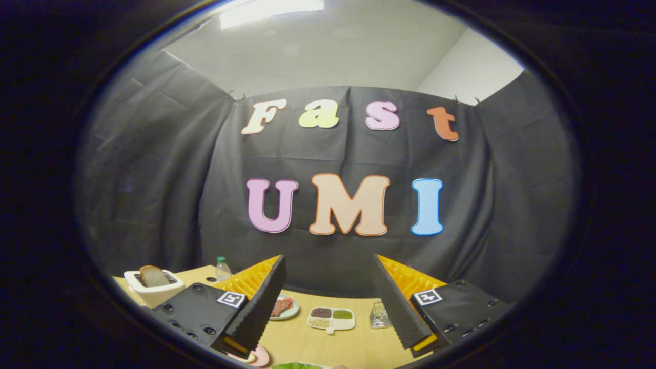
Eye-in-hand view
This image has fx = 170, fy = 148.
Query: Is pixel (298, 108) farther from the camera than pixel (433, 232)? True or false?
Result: true
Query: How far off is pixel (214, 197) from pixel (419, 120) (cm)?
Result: 130.0
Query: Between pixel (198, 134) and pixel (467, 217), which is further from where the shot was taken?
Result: pixel (198, 134)
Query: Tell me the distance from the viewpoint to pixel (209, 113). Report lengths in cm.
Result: 95.1
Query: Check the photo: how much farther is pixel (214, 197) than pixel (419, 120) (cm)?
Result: 12.2
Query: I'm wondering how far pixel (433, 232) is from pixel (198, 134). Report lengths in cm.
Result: 159.5
